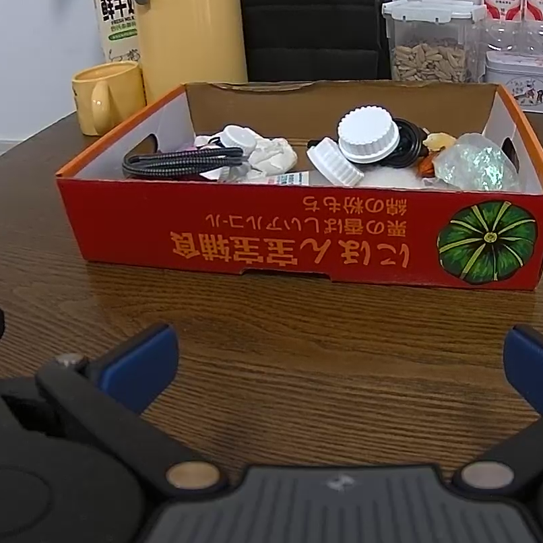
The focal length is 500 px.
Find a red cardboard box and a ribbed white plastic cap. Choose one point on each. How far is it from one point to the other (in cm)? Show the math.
Red cardboard box: pixel (369, 236), depth ≈ 29.5 cm
Ribbed white plastic cap: pixel (369, 135), depth ≈ 32.9 cm
Difference in the image plane ≈ 6.4 cm
Depth difference = 32.9 - 29.5 = 3.4 cm
Distance = sqrt(difference in the image plane^2 + depth difference^2) = sqrt(6.4^2 + 3.4^2) = 7.2 cm
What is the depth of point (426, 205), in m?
0.279
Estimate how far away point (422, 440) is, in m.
0.215
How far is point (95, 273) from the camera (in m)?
0.335
